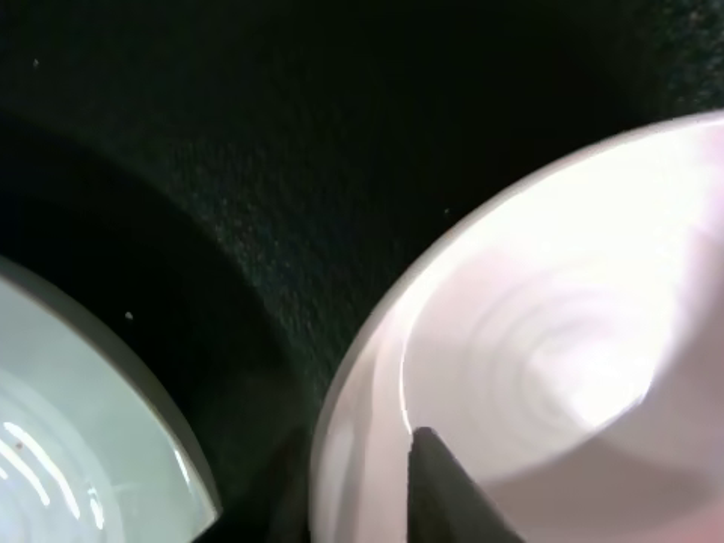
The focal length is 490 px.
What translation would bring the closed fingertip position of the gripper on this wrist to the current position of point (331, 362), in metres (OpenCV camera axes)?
(-0.006, -0.012, 0.027)

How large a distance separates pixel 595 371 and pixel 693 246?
35 millimetres

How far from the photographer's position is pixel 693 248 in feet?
0.35

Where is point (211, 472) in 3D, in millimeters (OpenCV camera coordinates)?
(-41, 55, 132)

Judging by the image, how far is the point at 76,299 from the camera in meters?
0.12

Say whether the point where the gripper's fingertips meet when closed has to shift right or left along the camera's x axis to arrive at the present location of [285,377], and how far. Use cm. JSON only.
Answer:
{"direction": "left", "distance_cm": 1.8}

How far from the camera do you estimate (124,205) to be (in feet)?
0.37

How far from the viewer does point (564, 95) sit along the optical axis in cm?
10.3

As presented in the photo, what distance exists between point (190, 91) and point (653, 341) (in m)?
0.12

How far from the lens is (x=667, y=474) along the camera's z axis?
0.12 metres

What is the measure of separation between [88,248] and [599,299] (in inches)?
4.72

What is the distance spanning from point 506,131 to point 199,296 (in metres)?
0.08

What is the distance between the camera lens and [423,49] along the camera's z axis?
10.1 cm

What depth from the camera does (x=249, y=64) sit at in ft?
0.34

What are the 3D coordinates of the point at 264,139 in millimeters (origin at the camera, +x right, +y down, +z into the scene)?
(-21, -29, 107)

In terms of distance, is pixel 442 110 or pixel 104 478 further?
pixel 104 478

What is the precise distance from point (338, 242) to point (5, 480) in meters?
0.11

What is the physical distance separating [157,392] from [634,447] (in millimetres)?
120

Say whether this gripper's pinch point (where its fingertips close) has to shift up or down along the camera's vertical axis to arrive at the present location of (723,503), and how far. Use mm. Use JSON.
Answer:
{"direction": "down", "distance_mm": 23}

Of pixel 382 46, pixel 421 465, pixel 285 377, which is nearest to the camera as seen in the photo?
pixel 421 465

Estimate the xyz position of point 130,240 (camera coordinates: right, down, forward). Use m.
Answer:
(-0.055, -0.007, 0.114)

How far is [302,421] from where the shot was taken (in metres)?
0.13

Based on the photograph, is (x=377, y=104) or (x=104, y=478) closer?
(x=377, y=104)

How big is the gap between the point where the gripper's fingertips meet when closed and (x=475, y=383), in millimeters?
38

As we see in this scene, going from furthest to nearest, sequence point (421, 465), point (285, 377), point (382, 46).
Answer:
point (285, 377), point (382, 46), point (421, 465)

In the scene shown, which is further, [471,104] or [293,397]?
[293,397]

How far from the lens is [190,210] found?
0.368 ft
